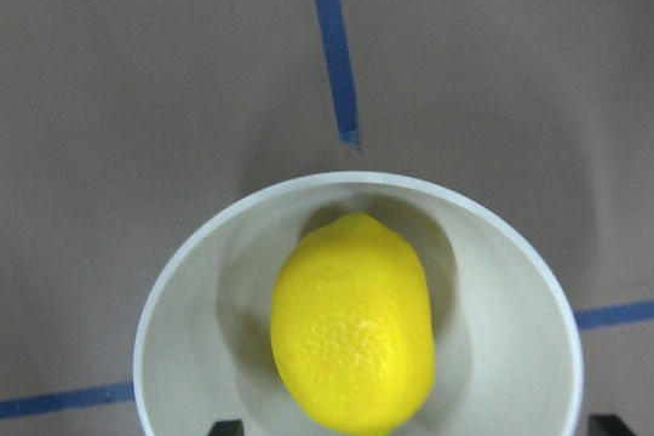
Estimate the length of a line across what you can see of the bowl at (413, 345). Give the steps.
Actual span ≈ 14.6 cm
Edges: (136, 345), (579, 345)
Span in the image = 579 − 136 = 443 px
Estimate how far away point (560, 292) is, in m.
0.175
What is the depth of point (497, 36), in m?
0.225
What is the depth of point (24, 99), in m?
0.237
